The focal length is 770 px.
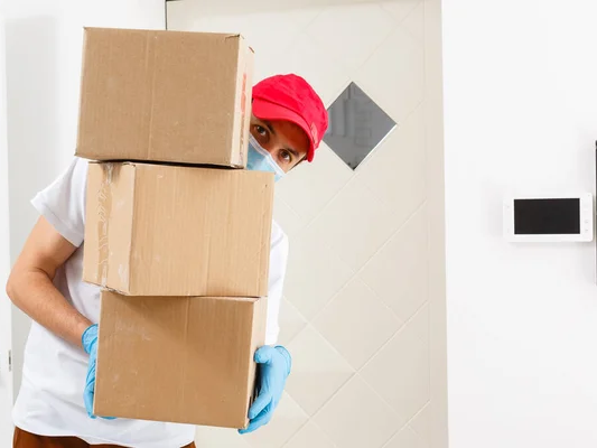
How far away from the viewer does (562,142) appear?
2.06 meters

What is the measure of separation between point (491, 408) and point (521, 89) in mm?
872

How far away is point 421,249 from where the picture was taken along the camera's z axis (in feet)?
7.58

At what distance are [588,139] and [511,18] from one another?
387 millimetres

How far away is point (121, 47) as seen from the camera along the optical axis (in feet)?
3.64

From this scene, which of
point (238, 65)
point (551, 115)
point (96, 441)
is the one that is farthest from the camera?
point (551, 115)

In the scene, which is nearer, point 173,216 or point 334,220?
point 173,216

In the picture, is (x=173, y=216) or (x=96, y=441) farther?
(x=96, y=441)

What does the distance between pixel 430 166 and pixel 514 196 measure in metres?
0.30

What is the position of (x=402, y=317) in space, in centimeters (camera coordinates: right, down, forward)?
(31, 28, 233)

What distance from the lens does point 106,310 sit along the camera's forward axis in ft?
3.84

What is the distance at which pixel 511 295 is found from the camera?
210 centimetres

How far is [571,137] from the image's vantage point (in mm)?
2054

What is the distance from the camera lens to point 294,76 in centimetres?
138

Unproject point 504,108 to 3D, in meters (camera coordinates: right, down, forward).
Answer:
(0.56, -0.32, 2.10)

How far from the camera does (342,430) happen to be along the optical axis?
2.38m

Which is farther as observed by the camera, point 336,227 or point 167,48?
point 336,227

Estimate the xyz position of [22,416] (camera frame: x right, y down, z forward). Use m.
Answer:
(-0.51, 0.36, 1.44)

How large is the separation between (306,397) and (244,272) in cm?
137

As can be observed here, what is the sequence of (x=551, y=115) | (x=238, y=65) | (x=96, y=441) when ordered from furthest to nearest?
(x=551, y=115) → (x=96, y=441) → (x=238, y=65)

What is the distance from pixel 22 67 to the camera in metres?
2.24

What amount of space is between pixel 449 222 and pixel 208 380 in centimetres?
116

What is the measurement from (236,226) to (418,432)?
56.1 inches
